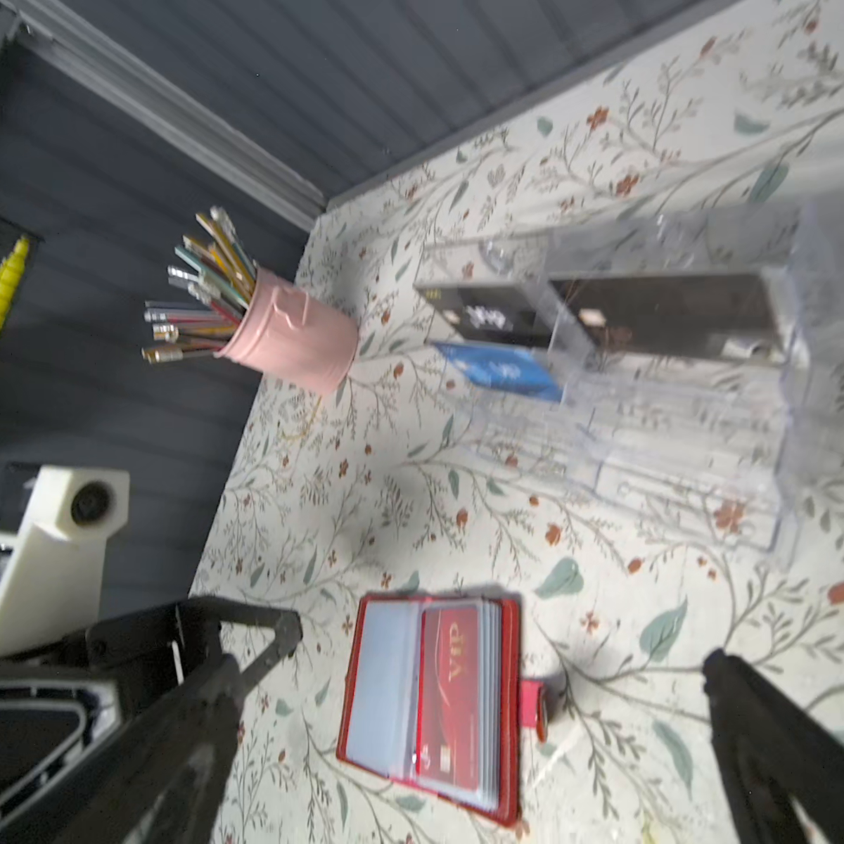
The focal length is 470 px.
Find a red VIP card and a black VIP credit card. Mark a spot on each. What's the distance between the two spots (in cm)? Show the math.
Red VIP card: pixel (448, 693), depth ≈ 28.2 cm
Black VIP credit card: pixel (706, 318), depth ≈ 16.6 cm
Gap in the image plane ≈ 21.1 cm
Depth gap = 28.2 − 16.6 = 11.6 cm
Straight-line distance = √(gap in the image plane² + depth gap²) = √(21.1² + 11.6²) = 24.1 cm
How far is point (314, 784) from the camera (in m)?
0.357
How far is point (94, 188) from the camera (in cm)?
57.5
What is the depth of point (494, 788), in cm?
24.8
